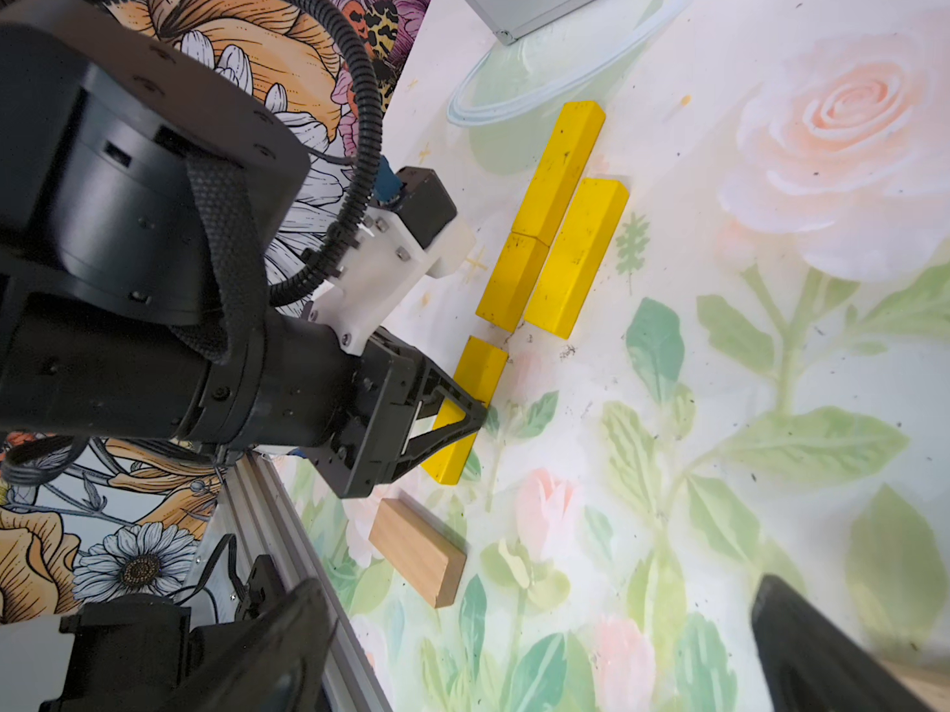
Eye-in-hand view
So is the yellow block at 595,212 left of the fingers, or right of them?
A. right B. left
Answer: A
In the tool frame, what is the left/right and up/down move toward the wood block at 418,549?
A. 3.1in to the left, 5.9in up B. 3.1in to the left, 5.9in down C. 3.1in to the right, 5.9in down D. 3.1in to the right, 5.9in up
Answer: B
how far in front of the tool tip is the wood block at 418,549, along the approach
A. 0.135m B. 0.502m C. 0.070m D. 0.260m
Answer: A
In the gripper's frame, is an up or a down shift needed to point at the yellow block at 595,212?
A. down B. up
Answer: B
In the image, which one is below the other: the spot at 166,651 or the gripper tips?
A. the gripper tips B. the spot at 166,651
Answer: B
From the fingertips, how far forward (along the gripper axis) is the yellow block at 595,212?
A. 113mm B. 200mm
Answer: B
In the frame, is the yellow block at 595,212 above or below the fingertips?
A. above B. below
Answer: A
